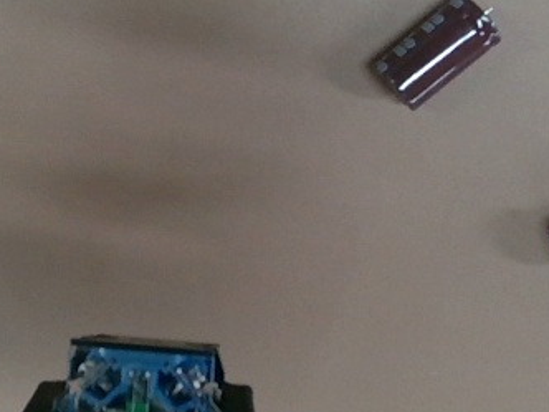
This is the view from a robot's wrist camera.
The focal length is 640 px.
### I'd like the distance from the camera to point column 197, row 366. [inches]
5.5 inches.

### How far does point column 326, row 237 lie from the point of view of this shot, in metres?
0.368 metres.

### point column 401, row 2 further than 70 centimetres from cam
No.

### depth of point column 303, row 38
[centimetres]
32.3 centimetres.

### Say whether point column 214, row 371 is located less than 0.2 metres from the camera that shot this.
Yes.

